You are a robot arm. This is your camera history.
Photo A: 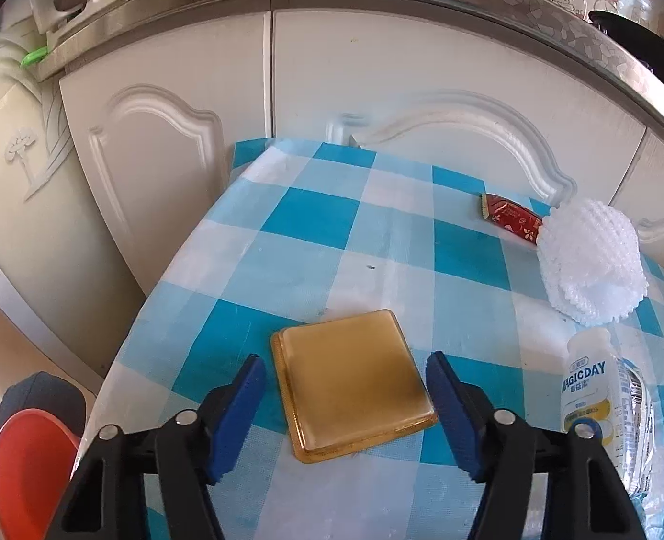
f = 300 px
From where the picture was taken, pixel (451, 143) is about 25.3 cm away.
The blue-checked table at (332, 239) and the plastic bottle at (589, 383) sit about 16.7 cm from each other.
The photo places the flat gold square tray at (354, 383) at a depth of 11.4 cm.
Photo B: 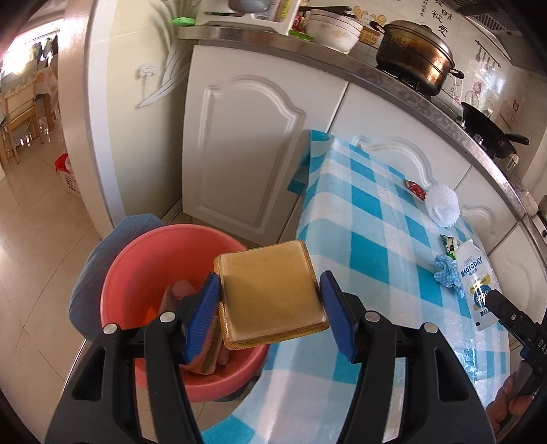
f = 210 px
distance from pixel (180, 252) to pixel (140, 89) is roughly 45.7 cm
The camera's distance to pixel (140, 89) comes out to 39.1 cm.
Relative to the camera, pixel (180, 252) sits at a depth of 29.6 cm.
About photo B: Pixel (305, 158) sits 49.9 cm from the camera.
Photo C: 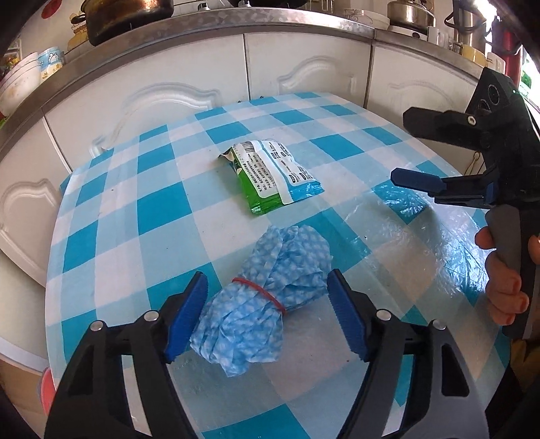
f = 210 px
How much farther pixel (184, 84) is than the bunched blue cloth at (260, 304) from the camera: 20.6 cm.
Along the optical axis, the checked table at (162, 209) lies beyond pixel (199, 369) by 8.7 cm.
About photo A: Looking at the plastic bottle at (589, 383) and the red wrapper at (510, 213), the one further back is the red wrapper.
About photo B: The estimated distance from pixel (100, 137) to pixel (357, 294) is 54.3 cm.
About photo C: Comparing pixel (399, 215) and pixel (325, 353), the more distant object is pixel (399, 215).
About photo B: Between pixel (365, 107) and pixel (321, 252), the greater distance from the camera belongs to pixel (365, 107).
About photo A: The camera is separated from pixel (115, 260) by 59.5 cm.
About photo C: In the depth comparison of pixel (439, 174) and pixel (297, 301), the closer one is pixel (297, 301).
